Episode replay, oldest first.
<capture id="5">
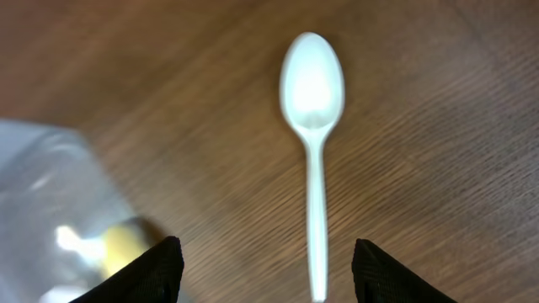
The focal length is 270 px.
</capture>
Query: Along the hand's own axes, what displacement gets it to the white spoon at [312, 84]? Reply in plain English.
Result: I'd say 1.1 inches to the right, 1.5 inches up and 4.0 inches forward.
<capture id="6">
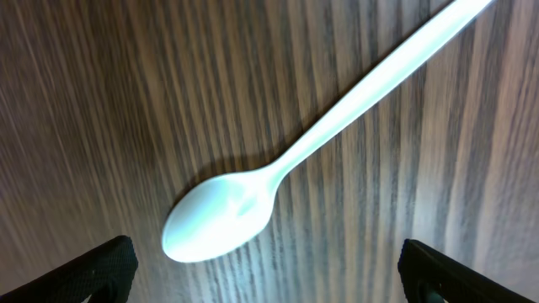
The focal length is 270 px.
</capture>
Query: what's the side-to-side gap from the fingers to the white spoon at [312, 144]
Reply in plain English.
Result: About 0.7 inches to the right, I think.
